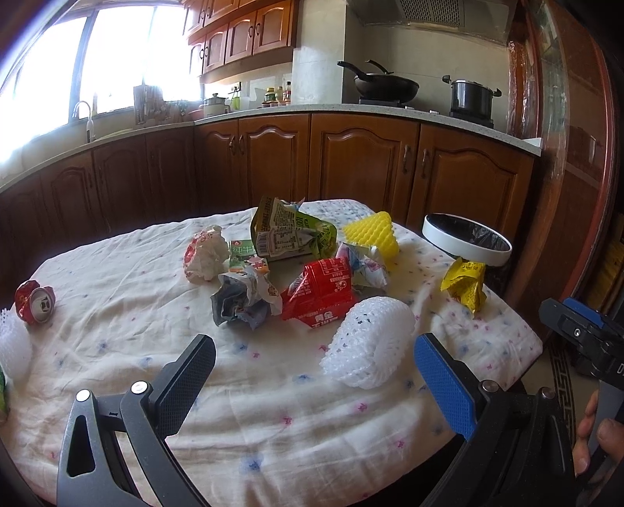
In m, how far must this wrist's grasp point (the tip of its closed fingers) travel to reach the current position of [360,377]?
0.08

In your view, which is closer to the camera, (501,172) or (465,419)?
(465,419)

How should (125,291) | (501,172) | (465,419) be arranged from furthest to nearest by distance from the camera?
1. (501,172)
2. (125,291)
3. (465,419)

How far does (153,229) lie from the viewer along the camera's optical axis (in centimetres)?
46.6

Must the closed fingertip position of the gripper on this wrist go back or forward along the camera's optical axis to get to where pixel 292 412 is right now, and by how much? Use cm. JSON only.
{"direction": "forward", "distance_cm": 5.2}

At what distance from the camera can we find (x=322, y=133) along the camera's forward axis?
3.146ft

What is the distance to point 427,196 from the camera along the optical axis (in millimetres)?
872

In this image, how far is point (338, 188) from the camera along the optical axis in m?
1.05

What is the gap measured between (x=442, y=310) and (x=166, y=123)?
201.2cm

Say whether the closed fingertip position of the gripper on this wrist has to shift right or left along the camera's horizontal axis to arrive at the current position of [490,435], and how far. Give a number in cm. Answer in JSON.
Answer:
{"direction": "right", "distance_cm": 4.7}

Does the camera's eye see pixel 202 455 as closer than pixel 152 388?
No

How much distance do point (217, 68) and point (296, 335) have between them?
2112mm

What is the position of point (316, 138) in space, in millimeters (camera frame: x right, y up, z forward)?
(0, 572, 979)

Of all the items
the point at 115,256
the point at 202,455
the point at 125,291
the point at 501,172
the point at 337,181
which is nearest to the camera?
the point at 202,455

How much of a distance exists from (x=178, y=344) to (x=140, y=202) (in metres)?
1.42

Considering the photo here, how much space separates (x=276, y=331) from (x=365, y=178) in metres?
0.87

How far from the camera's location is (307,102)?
3.943ft

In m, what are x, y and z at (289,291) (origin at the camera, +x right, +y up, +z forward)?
(-0.032, -0.027, 0.282)

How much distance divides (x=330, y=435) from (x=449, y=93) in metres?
1.60

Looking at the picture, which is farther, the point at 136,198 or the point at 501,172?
the point at 136,198

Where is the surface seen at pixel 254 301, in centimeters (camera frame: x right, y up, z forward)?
(-6.4, -3.5, 24.8)

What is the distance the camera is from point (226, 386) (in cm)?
19.7

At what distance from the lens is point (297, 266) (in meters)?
0.36

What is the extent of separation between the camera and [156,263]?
13.94 inches

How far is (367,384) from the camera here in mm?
177

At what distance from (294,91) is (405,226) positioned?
41.35 inches

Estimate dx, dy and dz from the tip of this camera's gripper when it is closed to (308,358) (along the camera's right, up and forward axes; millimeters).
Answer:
(-8, -55, 100)
